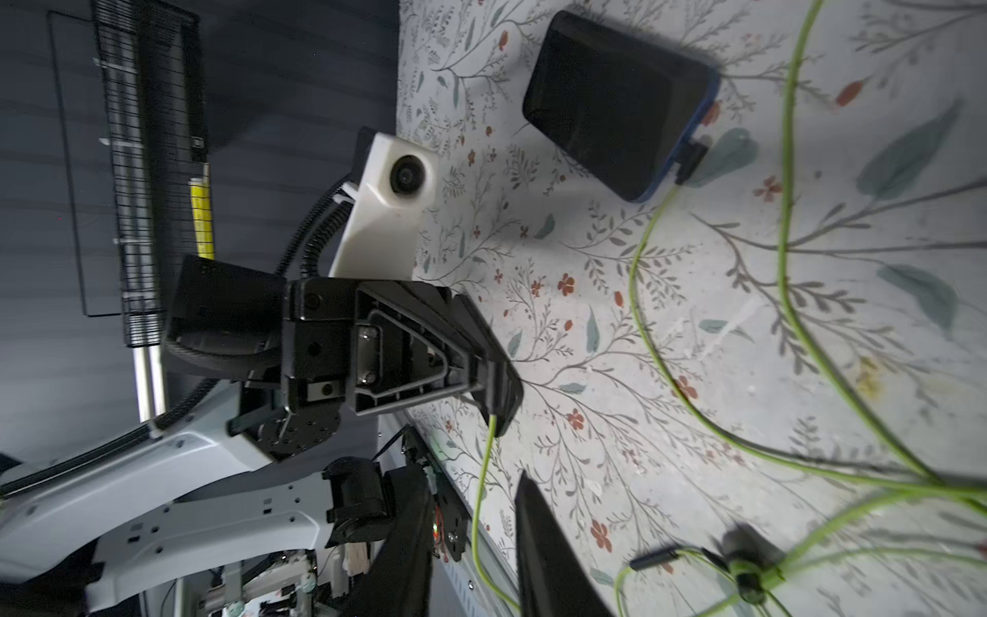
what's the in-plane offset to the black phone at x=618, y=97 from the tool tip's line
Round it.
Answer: It needs 9 cm right and 10 cm up.
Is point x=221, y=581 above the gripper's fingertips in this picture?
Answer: No.
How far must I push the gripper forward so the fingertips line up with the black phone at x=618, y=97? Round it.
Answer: About 19 cm, forward only.
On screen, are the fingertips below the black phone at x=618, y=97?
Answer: Yes.
